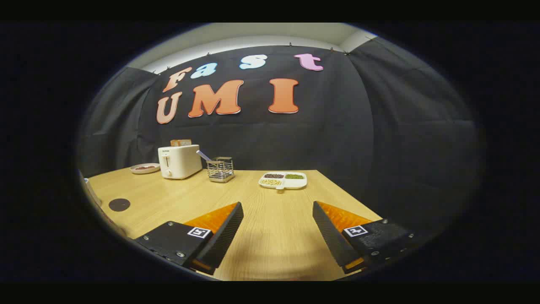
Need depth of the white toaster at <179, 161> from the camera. Approximately 44.3 centimetres.
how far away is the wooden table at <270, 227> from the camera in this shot About 20.1 centimetres from the camera.
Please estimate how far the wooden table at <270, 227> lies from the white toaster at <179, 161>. About 45.3 centimetres, straight-line.
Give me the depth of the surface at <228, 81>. The camera is 71.7 centimetres from the surface at <228, 81>.
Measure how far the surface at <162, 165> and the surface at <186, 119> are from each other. It comes to 47.1 centimetres.
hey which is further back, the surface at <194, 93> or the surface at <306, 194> Probably the surface at <194, 93>.
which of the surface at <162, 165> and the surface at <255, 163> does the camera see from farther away The surface at <255, 163>, I'd say.
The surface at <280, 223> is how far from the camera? Depth: 21.5 centimetres.
